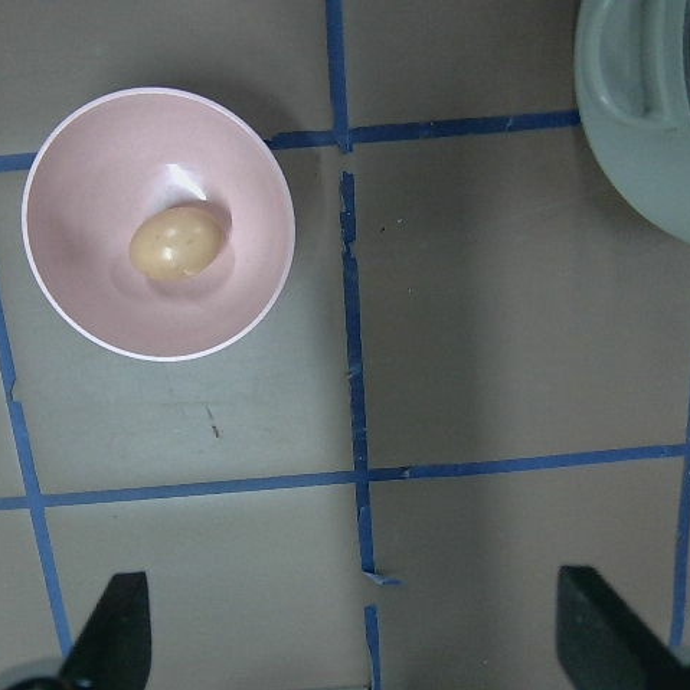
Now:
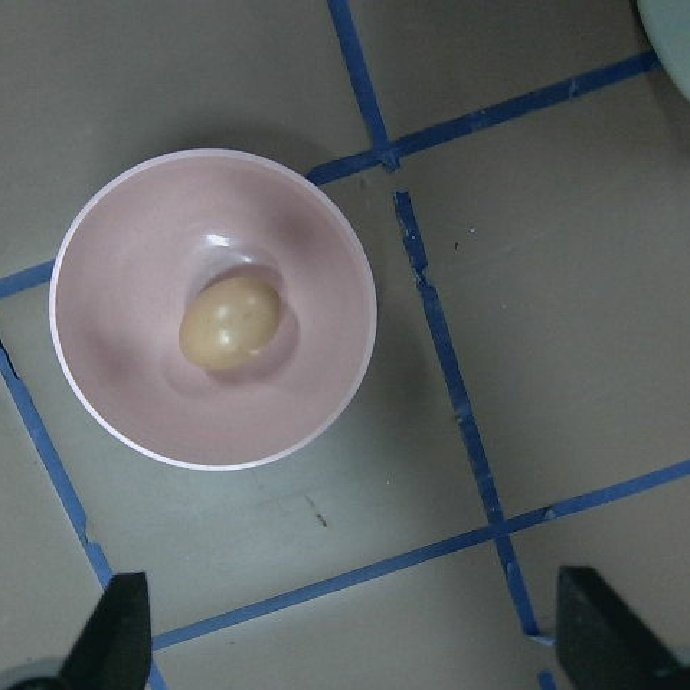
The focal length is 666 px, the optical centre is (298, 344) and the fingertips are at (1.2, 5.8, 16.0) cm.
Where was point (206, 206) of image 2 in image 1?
[178, 141]
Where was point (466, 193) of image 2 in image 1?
[400, 189]
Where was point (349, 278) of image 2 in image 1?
[279, 231]
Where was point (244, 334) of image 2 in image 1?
[184, 256]
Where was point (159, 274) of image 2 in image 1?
[127, 188]
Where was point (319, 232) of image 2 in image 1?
[264, 188]
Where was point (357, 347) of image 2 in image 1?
[273, 289]
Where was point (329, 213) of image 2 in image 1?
[273, 174]
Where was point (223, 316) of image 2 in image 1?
[171, 236]
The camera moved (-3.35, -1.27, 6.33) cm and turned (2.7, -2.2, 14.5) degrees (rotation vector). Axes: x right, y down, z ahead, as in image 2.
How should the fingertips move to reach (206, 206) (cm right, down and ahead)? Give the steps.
In image 1: (178, 141)
Lens distortion: small
Without the rotation = (178, 141) rotated by (-2.7, 2.2, -14.5) degrees = (163, 208)
Shift in x = 163 - 206 = -43 px
Pixels from centre = 163 - 298 = -135 px
Depth = (focal length * move right - pixels from centre * move ahead) / shift = (666 * (-3.35) - (-135) * 6.33) / (-43) = (-2231.1 - (-854.55)) / (-43) = -1376.55 / (-43) = 32.0 cm
Right of the camera = (x - centre x) * depth / focal length = (206 - 298) * 32.0 / 666 = -4.4 cm
Down from the camera = (y - centre y) * depth / focal length = (206 - 344) * 32.0 / 666 = -6.6 cm
From the fingertips = (right, down, depth) - fingertips = (-4.4, -6.6, 32.0) - (1.2, 5.8, 16.0) = (-5.6, -12.4, 16.0) cm
Between the fingers? no
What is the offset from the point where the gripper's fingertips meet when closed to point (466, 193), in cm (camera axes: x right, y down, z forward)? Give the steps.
In image 1: (400, 189)
Lens distortion: small
Without the rotation = (400, 189) rotated by (-2.7, 2.2, -14.5) degrees = (387, 197)
Shift in x = 387 - 466 = -79 px
Pixels from centre = 387 - 298 = 89 px
Depth = (focal length * move right - pixels from centre * move ahead) / shift = (666 * (-3.35) - 89 * 6.33) / (-79) = (-2231.1 - 563.37) / (-79) = -2794.47 / (-79) = 35.4 cm
Right of the camera = (x - centre x) * depth / focal length = (466 - 298) * 35.4 / 666 = 8.9 cm
Down from the camera = (y - centre y) * depth / focal length = (193 - 344) * 35.4 / 666 = -8.0 cm
From the fingertips = (right, down, depth) - fingertips = (8.9, -8.0, 35.4) - (1.2, 5.8, 16.0) = (7.7, -13.8, 19.4) cm
Between the fingers? no
